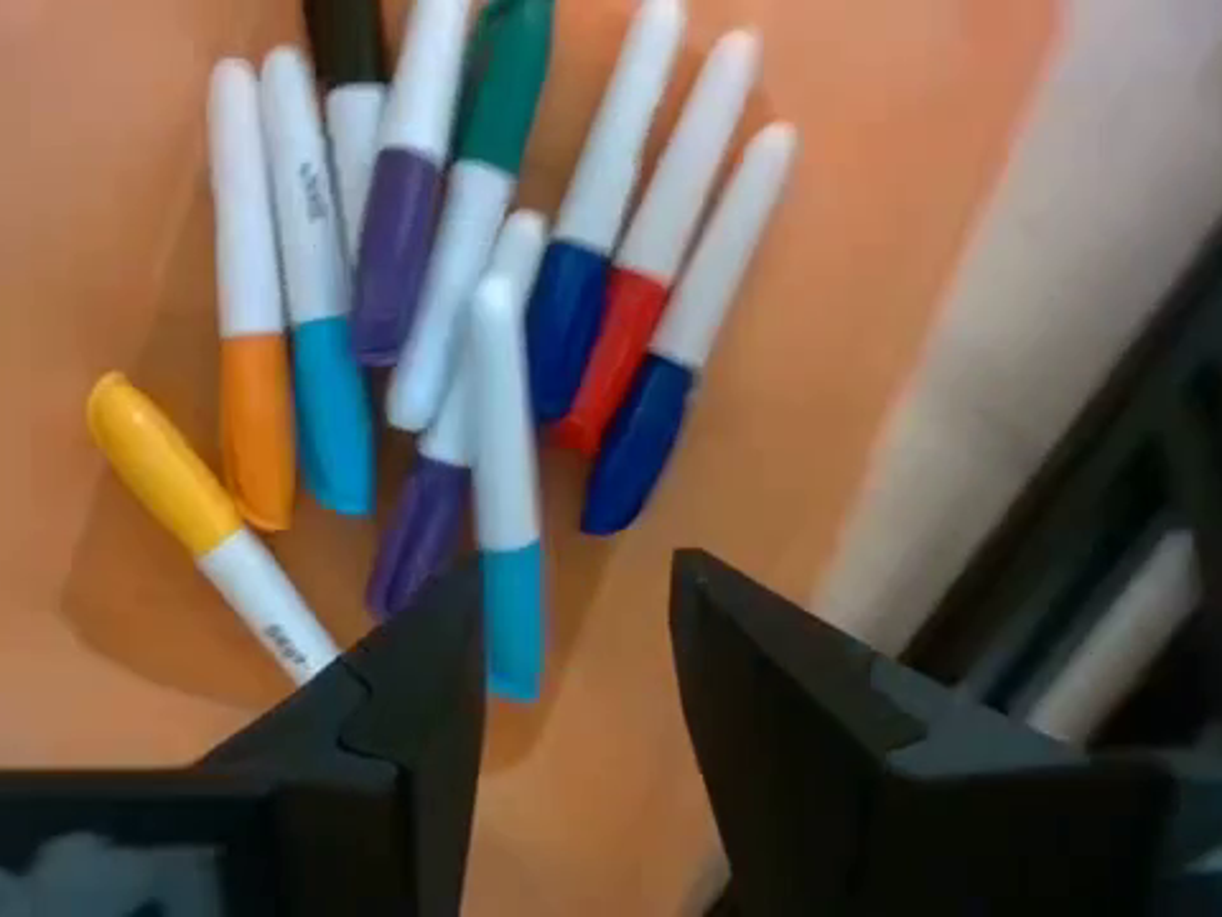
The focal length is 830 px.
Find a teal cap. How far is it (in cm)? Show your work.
Pixel: (510, 47)
Opposite edges: (463, 73), (540, 88)
Size in pixels = sqrt((540 - 463)^2 + (88 - 73)^2) = 78 px
Real size ≈ 1.5 cm
Distance = focal length * real size / size in pixels = 830 * 1.5 / 78 = 16.0 cm
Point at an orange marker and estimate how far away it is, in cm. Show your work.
Pixel: (255, 393)
Opposite edges: (242, 61), (262, 527)
Size in pixels = sqrt((262 - 242)^2 + (527 - 61)^2) = 466 px
Real size ≈ 8.8 cm
Distance = focal length * real size / size in pixels = 830 * 8.8 / 466 = 15.7 cm
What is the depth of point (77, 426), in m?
0.167
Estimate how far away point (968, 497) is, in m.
0.187
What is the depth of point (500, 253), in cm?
15.5
